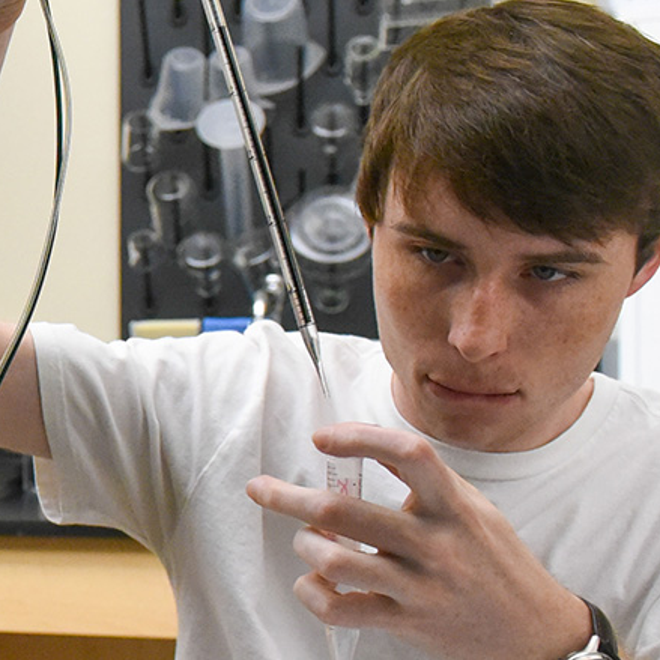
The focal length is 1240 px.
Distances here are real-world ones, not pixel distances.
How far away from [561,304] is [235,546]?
361 millimetres

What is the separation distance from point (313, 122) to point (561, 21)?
152 centimetres

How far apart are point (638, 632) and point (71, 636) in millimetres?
1623

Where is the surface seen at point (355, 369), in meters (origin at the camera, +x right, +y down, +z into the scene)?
(0.03, 0.04, 1.24)

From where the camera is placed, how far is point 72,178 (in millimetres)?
2710

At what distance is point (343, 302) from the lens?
2.52 metres

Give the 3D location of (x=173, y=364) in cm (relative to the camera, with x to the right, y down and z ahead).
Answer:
(-15, 3, 118)

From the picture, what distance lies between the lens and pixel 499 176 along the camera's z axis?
97 centimetres

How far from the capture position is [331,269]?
250cm

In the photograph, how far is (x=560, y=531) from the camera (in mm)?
1090

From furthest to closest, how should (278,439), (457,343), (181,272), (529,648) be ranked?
1. (181,272)
2. (278,439)
3. (457,343)
4. (529,648)

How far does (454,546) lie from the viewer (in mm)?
773

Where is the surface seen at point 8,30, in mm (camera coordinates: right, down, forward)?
(-255, -236, 1001)

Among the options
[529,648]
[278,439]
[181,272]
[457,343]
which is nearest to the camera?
[529,648]

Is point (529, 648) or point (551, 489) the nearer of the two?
point (529, 648)

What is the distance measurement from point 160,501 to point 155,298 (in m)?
1.47

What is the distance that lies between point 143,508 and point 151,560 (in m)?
0.82

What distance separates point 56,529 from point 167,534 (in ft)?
2.79

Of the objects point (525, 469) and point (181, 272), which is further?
point (181, 272)

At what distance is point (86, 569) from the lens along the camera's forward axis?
6.52ft

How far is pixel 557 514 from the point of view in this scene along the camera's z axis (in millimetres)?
1094

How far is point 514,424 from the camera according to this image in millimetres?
1068
